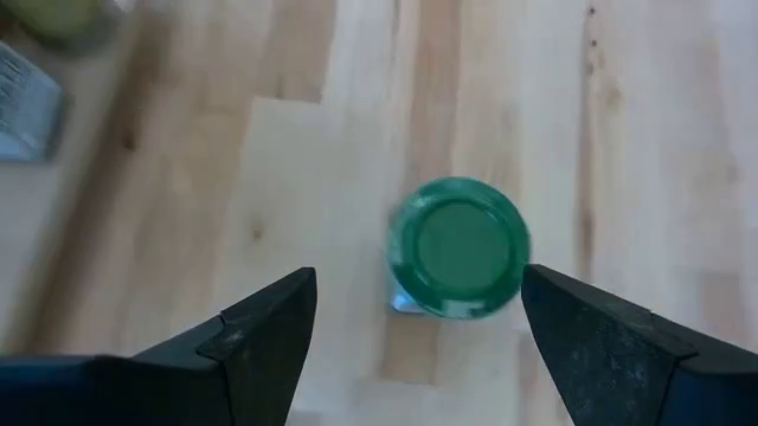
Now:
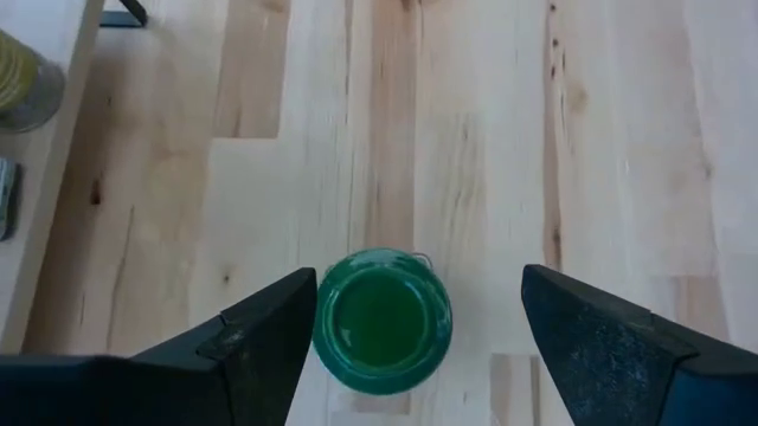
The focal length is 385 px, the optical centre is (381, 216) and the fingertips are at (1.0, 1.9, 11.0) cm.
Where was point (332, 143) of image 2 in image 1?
[373, 115]
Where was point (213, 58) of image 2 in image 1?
[261, 22]
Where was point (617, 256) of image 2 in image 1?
[648, 249]
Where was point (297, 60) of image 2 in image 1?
[345, 34]
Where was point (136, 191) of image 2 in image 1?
[173, 140]
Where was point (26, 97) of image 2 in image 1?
[88, 27]
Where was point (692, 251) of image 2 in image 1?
[721, 251]
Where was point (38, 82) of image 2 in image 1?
[100, 14]
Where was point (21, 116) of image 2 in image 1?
[78, 44]
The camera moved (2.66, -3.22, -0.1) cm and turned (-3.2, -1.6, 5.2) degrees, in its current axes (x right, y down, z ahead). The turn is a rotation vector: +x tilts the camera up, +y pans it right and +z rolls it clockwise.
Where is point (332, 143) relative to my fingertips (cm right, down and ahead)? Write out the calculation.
Match in image 1: (373, 115)
Lens distortion: small
With the camera's turn undone = (373, 115) rotated by (3.2, 1.6, -5.2) degrees = (373, 92)
Parallax in y = 92 − 143 = -51 px
Pixels from centre = 92 − 216 = -124 px
Depth = (focal length × move down − pixels from centre × move ahead) ÷ parallax = (385 × (-3.22) − (-124) × (-0.1)) ÷ (-51) = (-1239.7 − 12.4) ÷ (-51) = -1252.1 ÷ (-51) = 24.6 cm
Right of the camera = (x − centre x) × depth ÷ focal length = (332 − 381) × 24.6 ÷ 385 = -3.1 cm
Down from the camera = (y − centre y) × depth ÷ focal length = (143 − 216) × 24.6 ÷ 385 = -4.7 cm
From the fingertips = (right, down, depth) − fingertips = (-3.1, -4.7, 24.6) − (1.0, 1.9, 11.0) = (-4.1, -6.6, 13.6) cm
Would the fingertips close on that exact spot? no
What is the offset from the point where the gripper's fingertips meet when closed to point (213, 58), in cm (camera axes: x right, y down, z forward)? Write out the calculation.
Match in image 1: (261, 22)
Lens distortion: small
With the camera's turn undone = (261, 22) rotated by (3.2, 1.6, -5.2) degrees = (251, 8)
Parallax in y = 8 − 58 = -50 px
Pixels from centre = 8 − 216 = -208 px
Depth = (focal length × move down − pixels from centre × move ahead) ÷ parallax = (385 × (-3.22) − (-208) × (-0.1)) ÷ (-50) = (-1239.7 − 20.8) ÷ (-50) = -1260.5 ÷ (-50) = 25.2 cm
Right of the camera = (x − centre x) × depth ÷ focal length = (213 − 381) × 25.2 ÷ 385 = -11.0 cm
Down from the camera = (y − centre y) × depth ÷ focal length = (58 − 216) × 25.2 ÷ 385 = -10.3 cm
From the fingertips = (right, down, depth) − fingertips = (-11.0, -10.3, 25.2) − (1.0, 1.9, 11.0) = (-12.0, -12.2, 14.2) cm
Would the fingertips close on that exact spot? no
